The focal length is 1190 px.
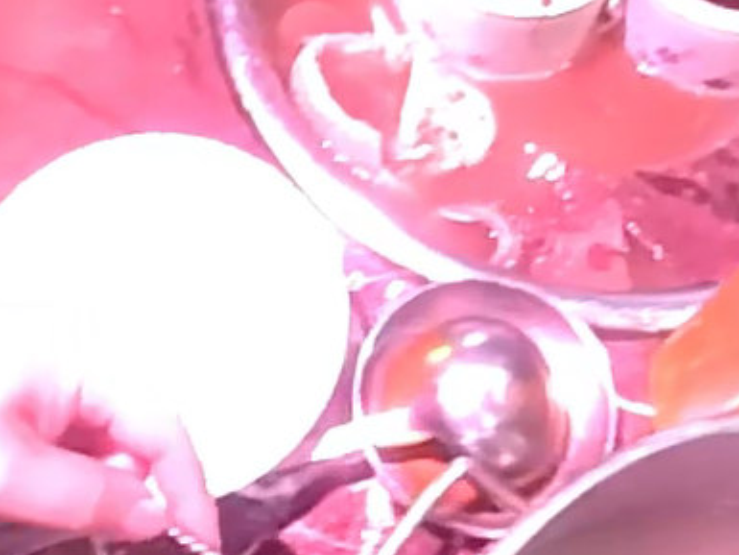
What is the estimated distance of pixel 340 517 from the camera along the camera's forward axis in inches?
22.69

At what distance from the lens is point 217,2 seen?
2.147 feet

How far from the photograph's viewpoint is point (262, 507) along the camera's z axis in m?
0.578

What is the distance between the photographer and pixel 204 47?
652 mm

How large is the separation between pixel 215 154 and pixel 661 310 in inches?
9.20

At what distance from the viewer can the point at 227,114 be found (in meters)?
0.639

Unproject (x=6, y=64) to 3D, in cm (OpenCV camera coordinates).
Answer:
(-20.3, -11.9, 64.5)

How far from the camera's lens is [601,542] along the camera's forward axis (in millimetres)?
625

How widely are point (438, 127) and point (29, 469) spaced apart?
40.7cm

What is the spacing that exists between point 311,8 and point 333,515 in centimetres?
32.7

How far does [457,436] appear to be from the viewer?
542 millimetres

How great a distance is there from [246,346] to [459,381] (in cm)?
9.8

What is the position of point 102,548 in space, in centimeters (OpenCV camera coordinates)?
(-12.6, 12.7, 56.6)

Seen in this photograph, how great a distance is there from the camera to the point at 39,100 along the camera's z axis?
0.641 m

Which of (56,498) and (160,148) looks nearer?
(56,498)

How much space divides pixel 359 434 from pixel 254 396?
0.171 ft

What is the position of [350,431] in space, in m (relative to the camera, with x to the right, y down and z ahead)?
(-0.009, 0.067, 0.539)

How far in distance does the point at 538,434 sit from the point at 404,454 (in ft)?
0.212

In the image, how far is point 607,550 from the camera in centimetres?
62.4
